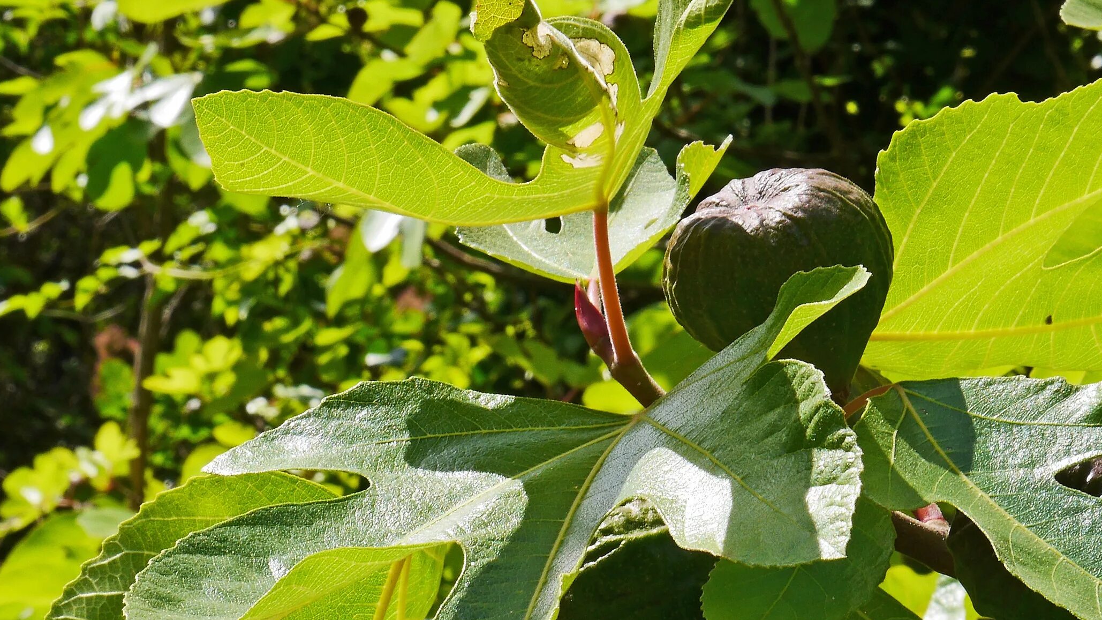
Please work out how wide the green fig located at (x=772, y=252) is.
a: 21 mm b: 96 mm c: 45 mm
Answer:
c
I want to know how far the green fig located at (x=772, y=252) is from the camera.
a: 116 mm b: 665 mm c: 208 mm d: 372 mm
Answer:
d
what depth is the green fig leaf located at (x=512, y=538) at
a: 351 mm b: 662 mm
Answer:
a
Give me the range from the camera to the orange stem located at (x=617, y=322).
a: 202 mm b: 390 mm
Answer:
b
